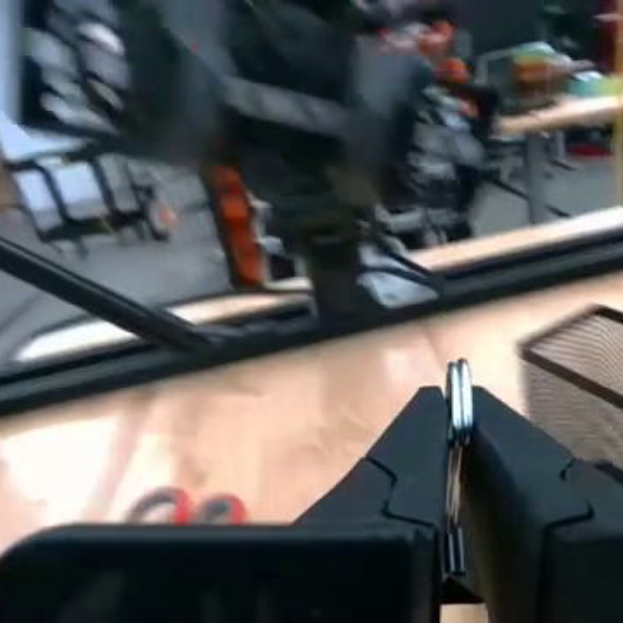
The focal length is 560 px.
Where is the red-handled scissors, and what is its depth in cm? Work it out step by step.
Position in the image: (173, 499)
Edge pixels: (134, 505), (243, 505)
Size in pixels = 243 - 134 = 109 px
Actual size ≈ 6.5 cm
Distance = focal length × actual size / size in pixels = 560 × 6.5 / 109 = 33.4 cm
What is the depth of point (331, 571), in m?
0.04
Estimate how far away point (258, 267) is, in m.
2.17
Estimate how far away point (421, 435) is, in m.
0.08
